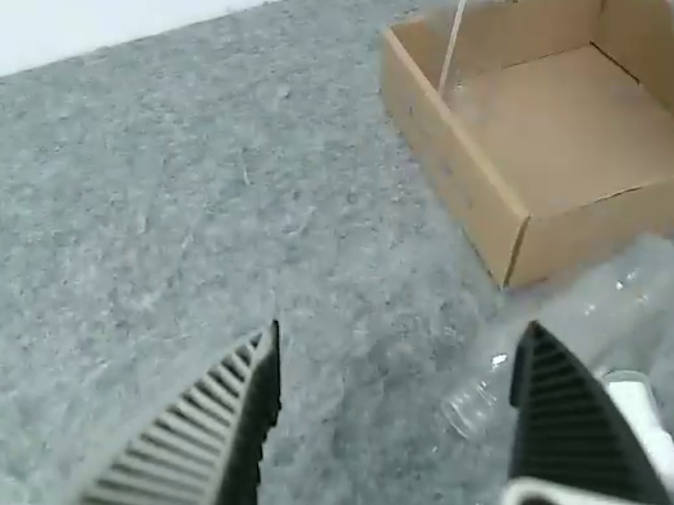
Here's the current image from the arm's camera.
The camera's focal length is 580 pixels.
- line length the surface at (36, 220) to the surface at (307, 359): 0.19 m
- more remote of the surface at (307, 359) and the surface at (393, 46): the surface at (393, 46)
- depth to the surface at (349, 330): 0.28 m
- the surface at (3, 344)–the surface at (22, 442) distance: 0.06 m
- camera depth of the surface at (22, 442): 0.26 m
